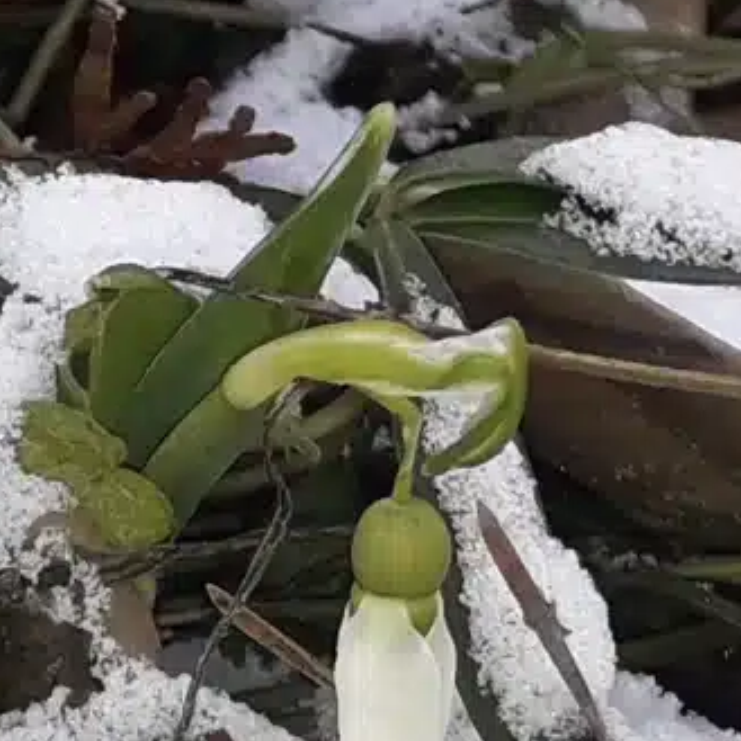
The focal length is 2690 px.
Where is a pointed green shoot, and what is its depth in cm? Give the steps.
Pixel: (257, 271)
Edges: (127, 447), (393, 109)
Size in the image = sqrt((393 - 127)**2 + (447 - 109)**2) = 430 px
Physical size ~ 3.3 cm
Depth = focal length * physical size / size in the image = 2690 * 3.3 / 430 = 20.6 cm
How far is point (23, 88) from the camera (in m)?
0.262
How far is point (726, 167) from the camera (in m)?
0.226
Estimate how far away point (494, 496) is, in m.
0.219
